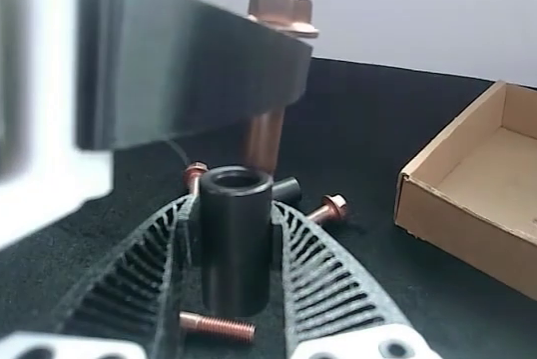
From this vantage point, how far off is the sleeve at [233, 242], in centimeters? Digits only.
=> 11.7
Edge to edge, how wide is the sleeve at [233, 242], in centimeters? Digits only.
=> 1.9
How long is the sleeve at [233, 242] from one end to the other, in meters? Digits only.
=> 0.041
